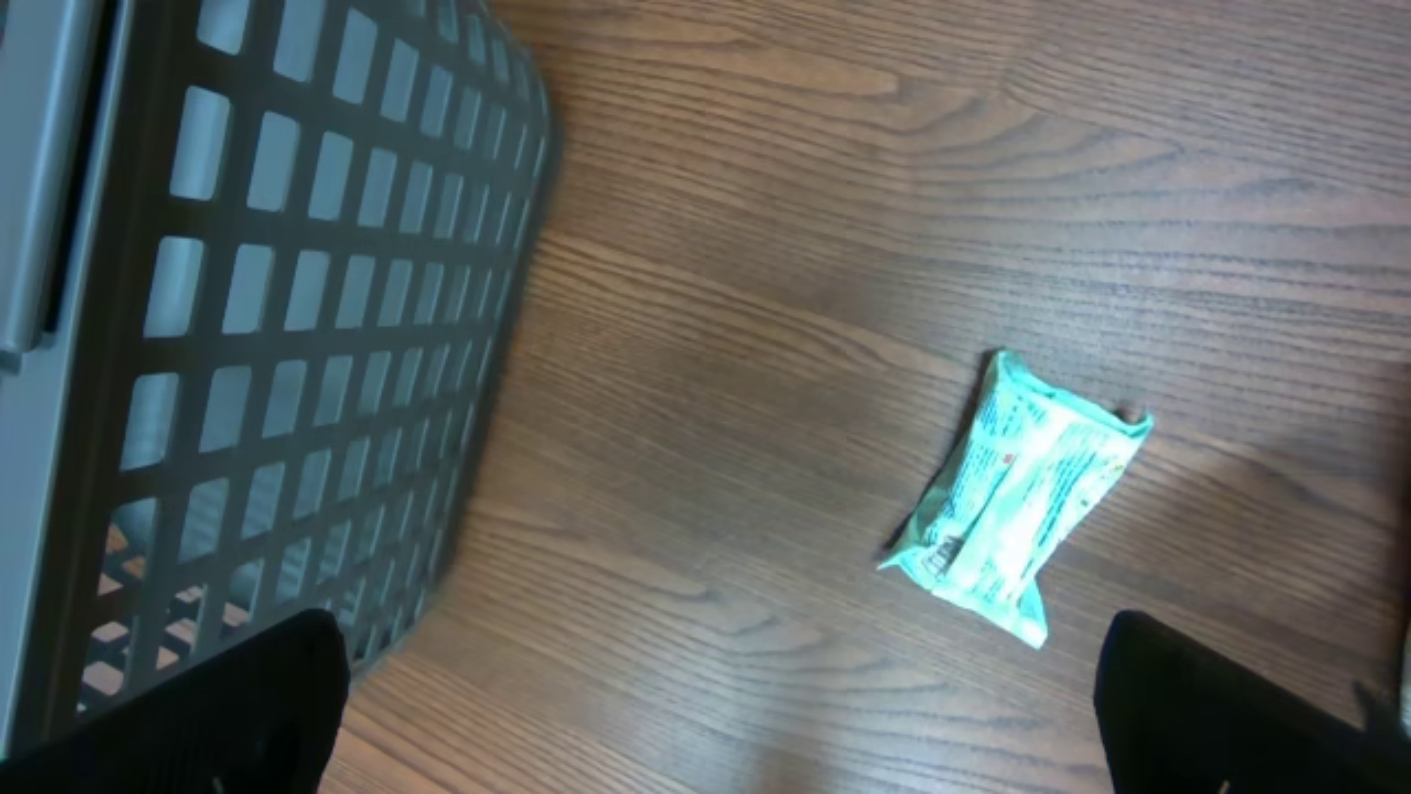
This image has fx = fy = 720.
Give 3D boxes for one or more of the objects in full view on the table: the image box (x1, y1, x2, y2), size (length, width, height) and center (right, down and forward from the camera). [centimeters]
light teal packet: [882, 351, 1153, 648]; [12.0, 8.1, 1.7]; [15.3, 5.0, 35.0] cm

